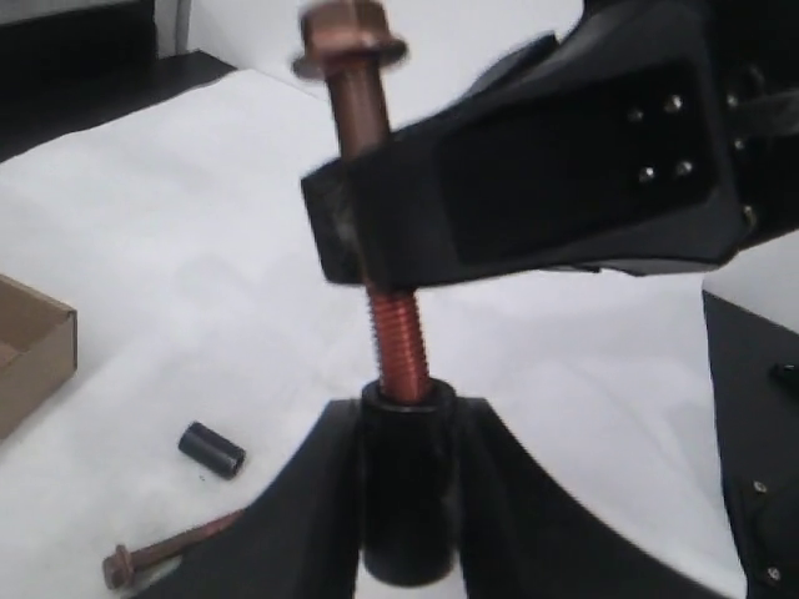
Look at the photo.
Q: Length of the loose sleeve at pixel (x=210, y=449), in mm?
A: 37 millimeters.
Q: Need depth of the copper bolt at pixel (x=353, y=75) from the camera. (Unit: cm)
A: 9.5 centimeters.
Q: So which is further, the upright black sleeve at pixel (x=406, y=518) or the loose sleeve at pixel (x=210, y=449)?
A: The loose sleeve.
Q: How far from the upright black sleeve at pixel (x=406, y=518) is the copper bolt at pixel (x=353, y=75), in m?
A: 0.071 meters.
